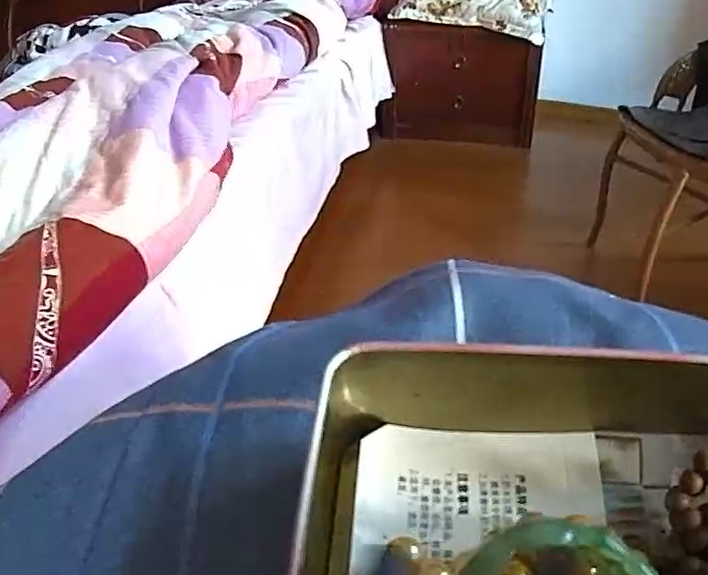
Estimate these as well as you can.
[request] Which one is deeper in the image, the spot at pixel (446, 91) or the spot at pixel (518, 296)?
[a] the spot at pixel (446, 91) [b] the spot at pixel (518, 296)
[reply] a
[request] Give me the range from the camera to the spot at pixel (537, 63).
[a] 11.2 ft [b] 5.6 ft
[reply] b
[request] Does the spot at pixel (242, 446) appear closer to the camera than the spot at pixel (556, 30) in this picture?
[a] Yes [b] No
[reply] a
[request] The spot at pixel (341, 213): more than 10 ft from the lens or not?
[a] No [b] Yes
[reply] a
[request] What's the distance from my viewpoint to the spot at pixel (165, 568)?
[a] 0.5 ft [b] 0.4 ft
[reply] a
